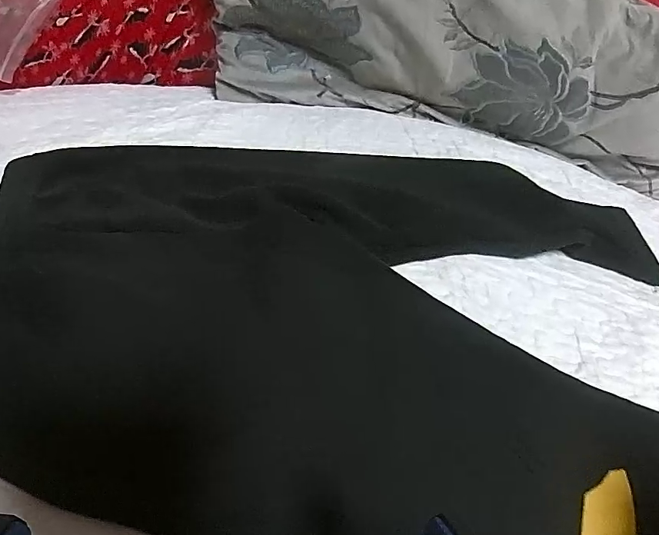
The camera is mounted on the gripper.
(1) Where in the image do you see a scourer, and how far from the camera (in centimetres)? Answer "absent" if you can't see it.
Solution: absent
